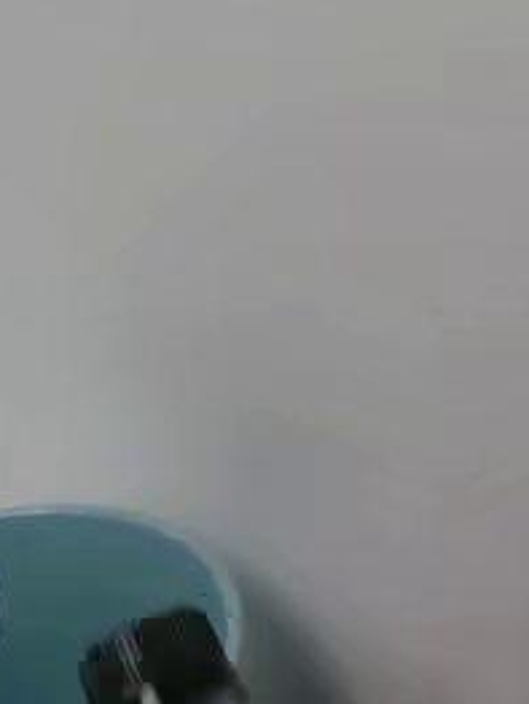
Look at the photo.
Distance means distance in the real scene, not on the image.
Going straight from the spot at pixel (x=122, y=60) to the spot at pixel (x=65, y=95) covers 4.0 centimetres.
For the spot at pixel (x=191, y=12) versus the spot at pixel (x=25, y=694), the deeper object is the spot at pixel (x=25, y=694).
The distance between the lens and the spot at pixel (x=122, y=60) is 32.5 centimetres.
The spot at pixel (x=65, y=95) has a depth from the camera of 35.8 centimetres.
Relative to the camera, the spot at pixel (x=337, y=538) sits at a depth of 32.8 centimetres.
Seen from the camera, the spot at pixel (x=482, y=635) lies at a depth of 29.2 centimetres.
